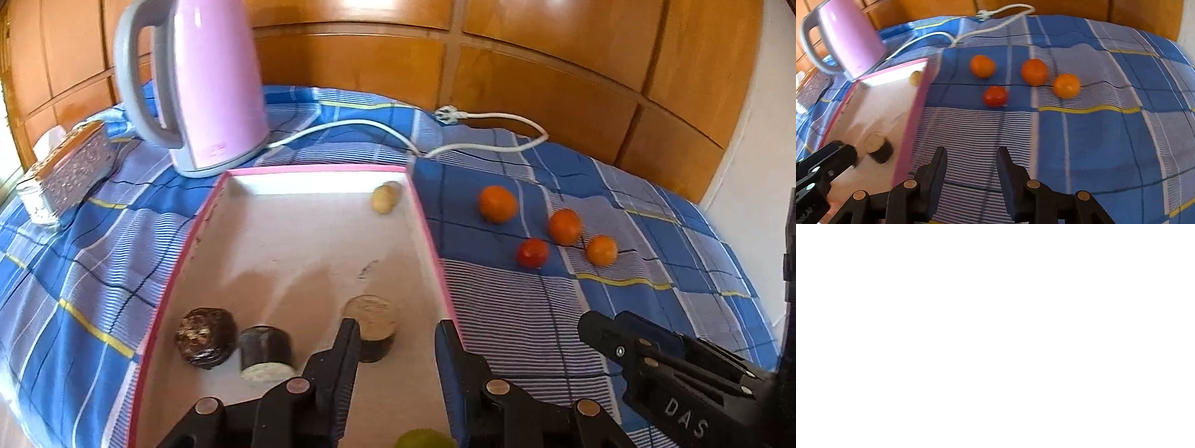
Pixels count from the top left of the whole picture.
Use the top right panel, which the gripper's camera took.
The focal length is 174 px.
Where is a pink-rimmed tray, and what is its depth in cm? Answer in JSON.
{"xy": [916, 111], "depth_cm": 22.4}
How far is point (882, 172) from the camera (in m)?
0.187
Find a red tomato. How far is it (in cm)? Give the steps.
Position in the image: (995, 96)
Edge pixels: (982, 97), (1008, 97)
Span in the image = 1008 − 982 = 26 px
Physical span ≈ 3.3 cm
Depth = focal length × physical span / span in the image = 174 × 3.3 / 26 = 22.1 cm
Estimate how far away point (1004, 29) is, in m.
0.365
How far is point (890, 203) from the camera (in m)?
0.061
